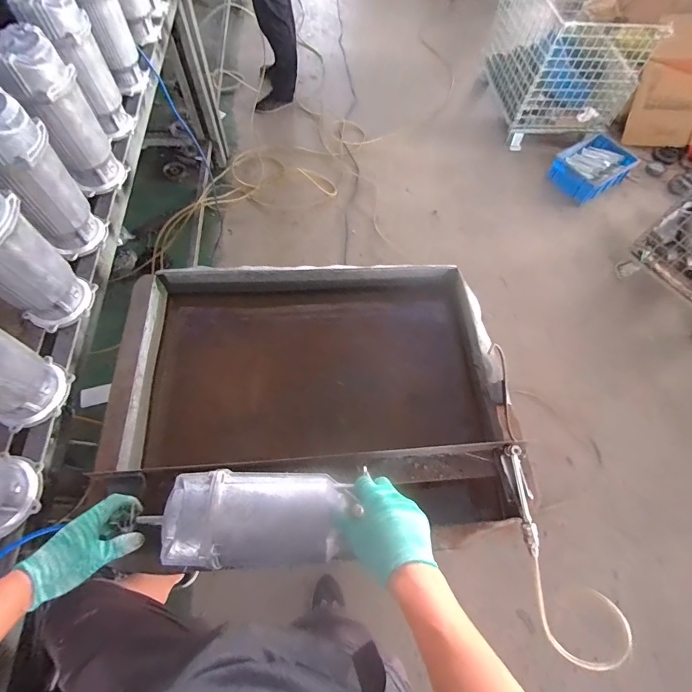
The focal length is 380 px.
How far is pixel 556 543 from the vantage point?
1.413 metres

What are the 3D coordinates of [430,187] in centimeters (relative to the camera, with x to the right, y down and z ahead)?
(49.6, -93.4, 221.3)

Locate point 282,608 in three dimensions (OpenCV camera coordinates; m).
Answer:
(-0.214, 0.881, 1.259)

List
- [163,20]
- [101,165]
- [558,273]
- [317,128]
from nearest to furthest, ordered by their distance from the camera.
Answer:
[101,165]
[163,20]
[558,273]
[317,128]

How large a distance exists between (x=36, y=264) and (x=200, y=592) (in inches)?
45.96

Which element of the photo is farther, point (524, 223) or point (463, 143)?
point (463, 143)

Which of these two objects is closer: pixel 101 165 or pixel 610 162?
pixel 101 165

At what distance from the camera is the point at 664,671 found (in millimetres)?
1232

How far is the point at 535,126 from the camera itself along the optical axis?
228.9 cm

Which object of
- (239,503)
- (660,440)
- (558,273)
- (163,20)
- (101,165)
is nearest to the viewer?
(239,503)

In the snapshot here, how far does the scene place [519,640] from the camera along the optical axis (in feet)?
4.182

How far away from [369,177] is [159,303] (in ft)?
5.680

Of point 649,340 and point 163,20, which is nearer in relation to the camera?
point 163,20

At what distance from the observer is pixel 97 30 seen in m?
0.968

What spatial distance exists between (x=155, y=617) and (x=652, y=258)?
230.3 centimetres

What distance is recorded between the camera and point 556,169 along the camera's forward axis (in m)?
2.305

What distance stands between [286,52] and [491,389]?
2518 mm

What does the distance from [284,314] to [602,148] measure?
8.001 ft

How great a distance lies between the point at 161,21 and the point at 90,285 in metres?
1.118

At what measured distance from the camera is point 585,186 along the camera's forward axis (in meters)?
2.179

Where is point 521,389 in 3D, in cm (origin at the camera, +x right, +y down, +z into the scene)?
(81.6, 20.1, 174.7)

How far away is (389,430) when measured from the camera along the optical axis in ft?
2.822

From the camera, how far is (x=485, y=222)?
6.985 feet
